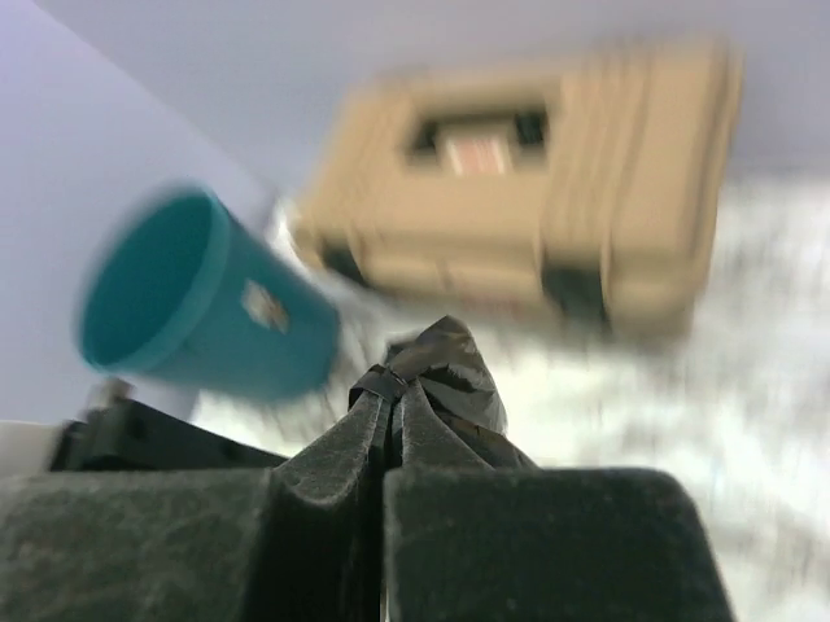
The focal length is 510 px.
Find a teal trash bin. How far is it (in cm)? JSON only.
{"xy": [226, 336], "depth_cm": 56.7}
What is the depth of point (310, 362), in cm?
69.8
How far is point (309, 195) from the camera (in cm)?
60.7
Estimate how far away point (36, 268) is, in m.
0.690
